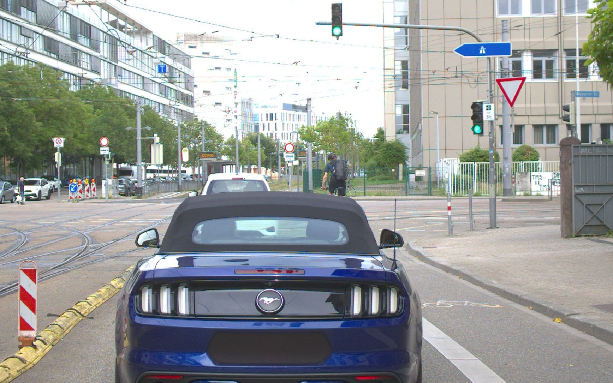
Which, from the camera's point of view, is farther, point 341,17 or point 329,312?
point 341,17

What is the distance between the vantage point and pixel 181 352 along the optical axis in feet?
21.5

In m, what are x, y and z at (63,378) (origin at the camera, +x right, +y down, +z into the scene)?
(-1.91, 1.46, 9.50)

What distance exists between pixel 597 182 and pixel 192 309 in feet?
58.5

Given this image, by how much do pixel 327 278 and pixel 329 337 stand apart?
14.4 inches

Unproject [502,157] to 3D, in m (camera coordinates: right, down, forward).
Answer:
(11.92, -2.07, 73.81)

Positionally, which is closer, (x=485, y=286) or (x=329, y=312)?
(x=329, y=312)

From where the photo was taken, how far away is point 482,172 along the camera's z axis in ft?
243

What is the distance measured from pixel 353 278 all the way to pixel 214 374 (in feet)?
3.12

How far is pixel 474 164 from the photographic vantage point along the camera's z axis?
7435 centimetres

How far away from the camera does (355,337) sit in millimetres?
6534

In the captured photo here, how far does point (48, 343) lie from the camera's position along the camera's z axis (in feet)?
33.4

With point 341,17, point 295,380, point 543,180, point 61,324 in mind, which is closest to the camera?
point 295,380

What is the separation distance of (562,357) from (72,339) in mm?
4329

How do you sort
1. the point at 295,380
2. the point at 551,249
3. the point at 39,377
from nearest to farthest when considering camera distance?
the point at 295,380 < the point at 39,377 < the point at 551,249

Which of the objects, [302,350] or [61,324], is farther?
[61,324]

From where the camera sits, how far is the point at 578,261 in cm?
1877

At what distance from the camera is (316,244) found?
720 centimetres

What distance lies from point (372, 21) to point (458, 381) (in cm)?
2131

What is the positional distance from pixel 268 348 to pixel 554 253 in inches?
583

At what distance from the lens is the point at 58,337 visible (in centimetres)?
1073

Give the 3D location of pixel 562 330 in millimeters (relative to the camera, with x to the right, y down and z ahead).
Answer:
(2552, 1375, 12073)

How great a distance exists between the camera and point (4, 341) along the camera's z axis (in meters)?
11.0
